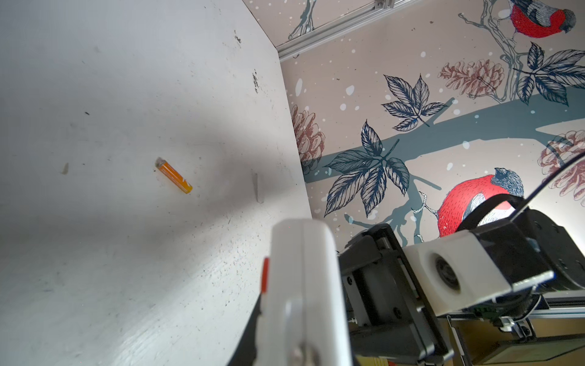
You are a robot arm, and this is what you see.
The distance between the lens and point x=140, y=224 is 19 centimetres.
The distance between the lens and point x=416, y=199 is 72 centimetres.
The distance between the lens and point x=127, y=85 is 20 centimetres.
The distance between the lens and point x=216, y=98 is 34 centimetres.
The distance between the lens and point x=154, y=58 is 24 centimetres.
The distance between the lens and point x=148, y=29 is 24 centimetres.
